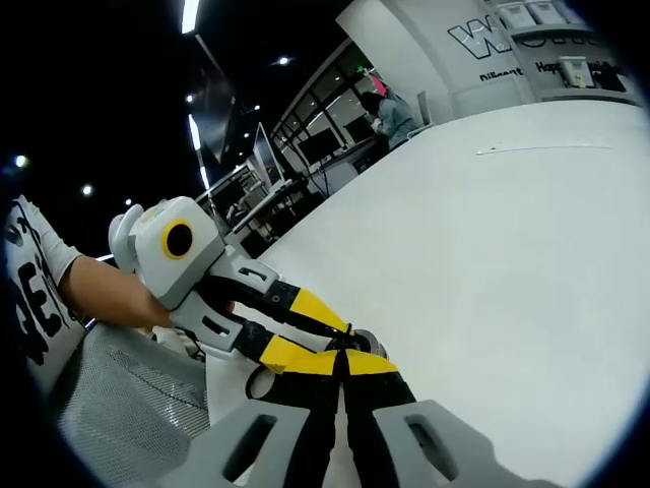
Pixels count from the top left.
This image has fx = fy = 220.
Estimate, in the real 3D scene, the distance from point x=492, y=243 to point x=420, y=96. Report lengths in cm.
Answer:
227.3 centimetres
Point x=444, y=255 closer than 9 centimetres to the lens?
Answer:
no
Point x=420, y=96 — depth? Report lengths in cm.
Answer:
163.6 centimetres
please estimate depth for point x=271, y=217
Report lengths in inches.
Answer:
136.8 inches
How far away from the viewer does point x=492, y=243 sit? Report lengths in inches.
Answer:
5.9 inches
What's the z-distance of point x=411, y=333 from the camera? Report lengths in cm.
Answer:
13.6 centimetres
